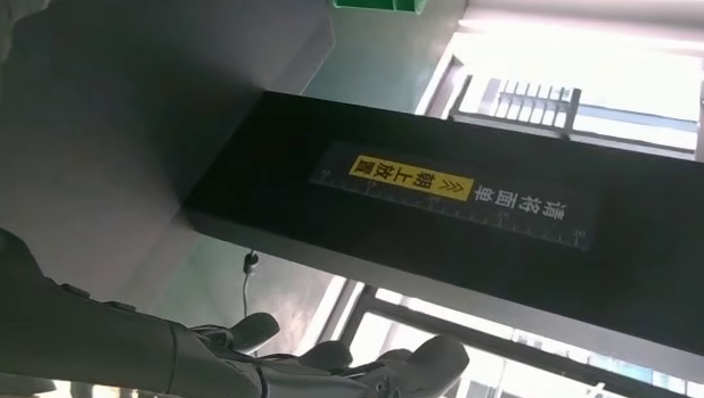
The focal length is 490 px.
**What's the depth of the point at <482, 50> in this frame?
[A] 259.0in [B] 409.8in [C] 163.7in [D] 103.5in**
[D] 103.5in

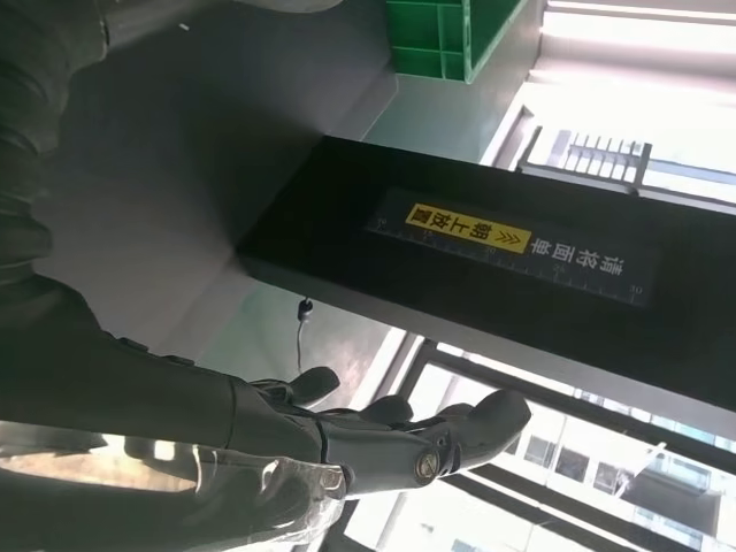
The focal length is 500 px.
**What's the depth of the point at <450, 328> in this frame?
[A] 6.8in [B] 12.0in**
[B] 12.0in

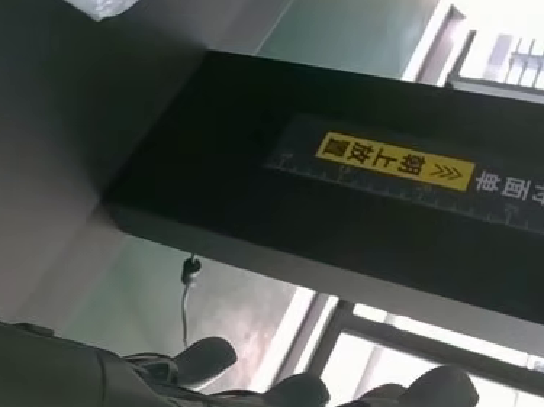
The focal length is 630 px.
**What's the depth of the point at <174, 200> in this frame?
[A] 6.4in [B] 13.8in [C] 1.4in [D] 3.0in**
[B] 13.8in

